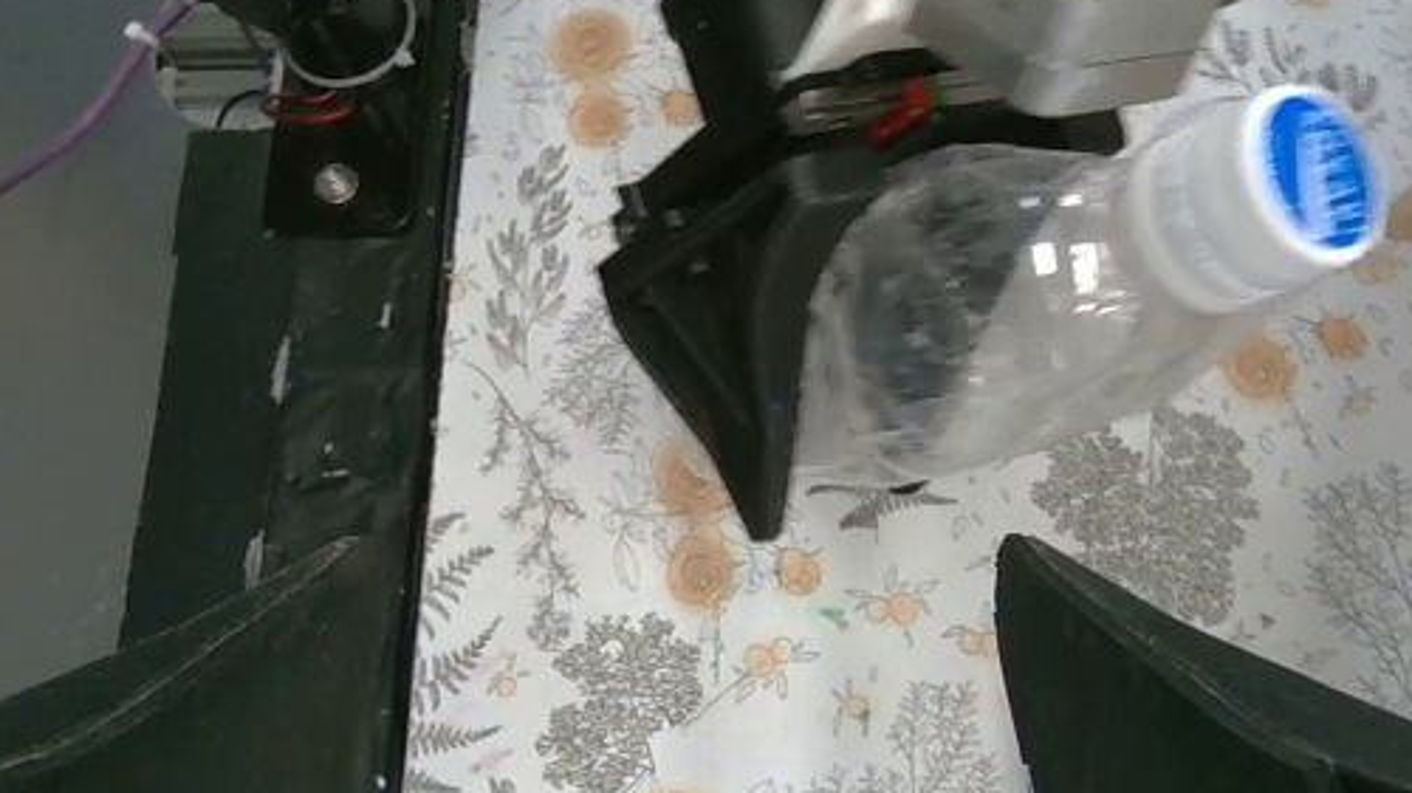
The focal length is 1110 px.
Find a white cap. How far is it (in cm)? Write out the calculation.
Position in the image: (1258, 198)
Edge pixels: (1215, 103), (1290, 289)
Apparent size = sqrt((1290 - 1215)^2 + (289 - 103)^2) = 201 px
True size: about 3.1 cm
Depth = focal length * true size / apparent size = 1110 * 3.1 / 201 = 17.1 cm
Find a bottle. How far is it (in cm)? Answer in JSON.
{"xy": [1026, 297], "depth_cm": 19.5}
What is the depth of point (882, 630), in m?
0.443
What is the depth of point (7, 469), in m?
0.483
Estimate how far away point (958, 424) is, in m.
0.220
